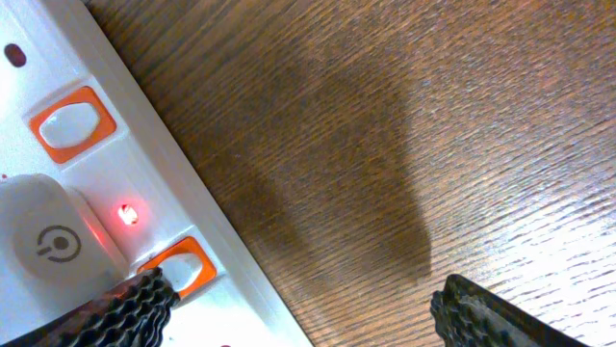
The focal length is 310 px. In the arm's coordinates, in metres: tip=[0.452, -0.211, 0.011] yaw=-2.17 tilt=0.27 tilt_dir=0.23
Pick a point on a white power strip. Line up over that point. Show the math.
White power strip: pixel (129, 172)
Going straight down, the gripper lands at: (315, 256)
Offset right in the picture ≈ -0.053 m
Offset up in the picture ≈ 0.034 m
Picture right, in the arm's axes = (cos(yaw), sin(yaw)) = (cos(-2.17), sin(-2.17)) = (-0.564, -0.826)
Picture up, in the arm's axes = (-sin(yaw), cos(yaw)) = (0.826, -0.564)
Move = offset right * picture right + offset up * picture up = -0.053 * (-0.564, -0.826) + 0.034 * (0.826, -0.564) = (0.058, 0.025) m
Target = tip + move = (0.452, -0.211) + (0.058, 0.025) = (0.510, -0.186) m
Distance to move = sqrt(0.058^2 + 0.025^2) = 0.063 m
Lined up to begin with (within 0.02 m)? 0.063 >= 0.02, so no
